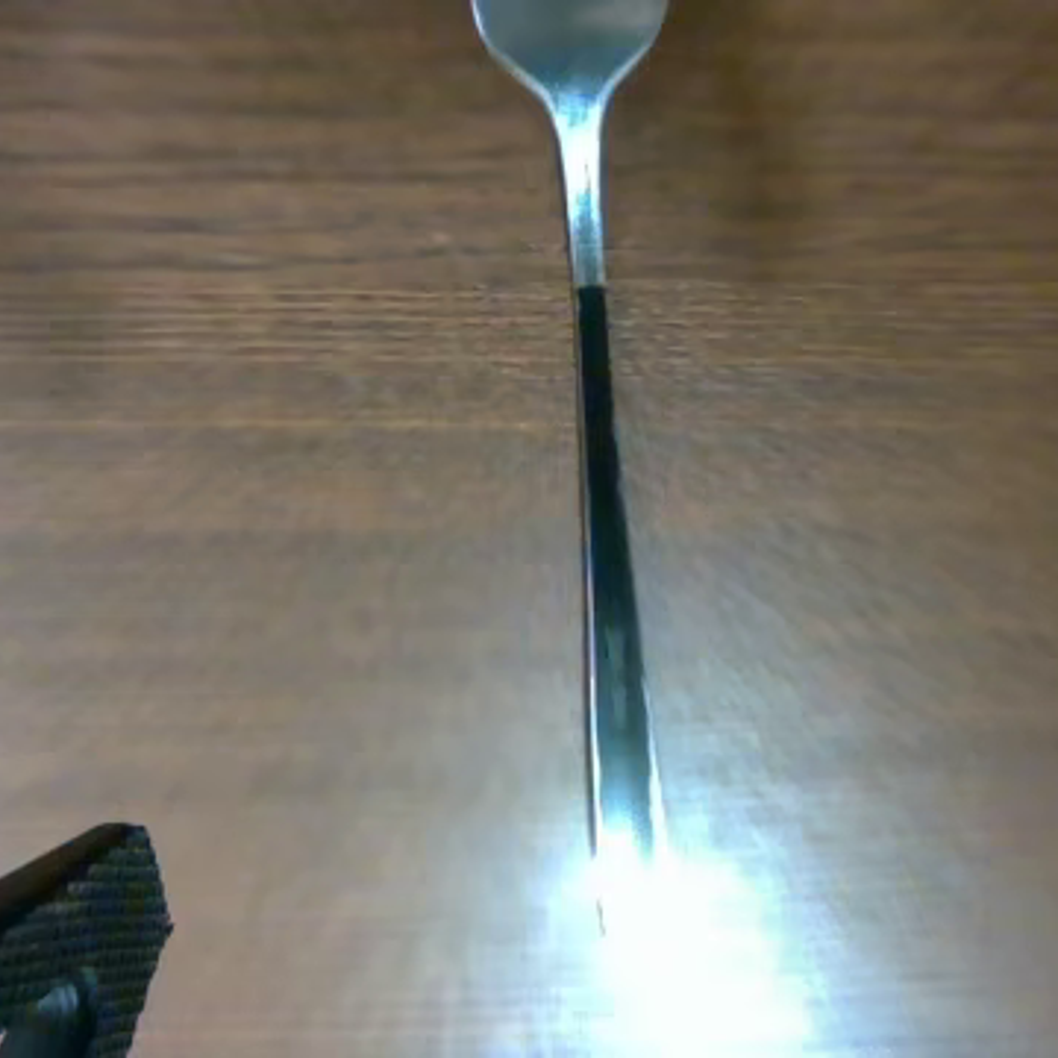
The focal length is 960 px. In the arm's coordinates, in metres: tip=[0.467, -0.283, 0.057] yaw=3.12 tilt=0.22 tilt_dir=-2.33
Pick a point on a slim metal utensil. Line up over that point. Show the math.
Slim metal utensil: at (586, 48)
Where the gripper would land: (550, 637)
Error right in the picture ≈ 0.004 m
Error up in the picture ≈ 0.085 m
Picture right, in the arm's axes = (cos(yaw), sin(yaw)) = (cos(3.12), sin(3.12)) = (-1.000, 0.022)
Picture up, in the arm's axes = (-sin(yaw), cos(yaw)) = (-0.022, -1.000)
Move = error right × picture right + error up × picture up = 0.004 × (-1.000, 0.022) + 0.085 × (-0.022, -1.000) = (-0.006, -0.085) m
Target = tip + move = (0.467, -0.283) + (-0.006, -0.085) = (0.461, -0.368) m
Length of the move = √((-0.006)² + (-0.085)²) = 0.085 m
Lined up before moving (within 0.02 m)? 0.085 ≥ 0.02, so no
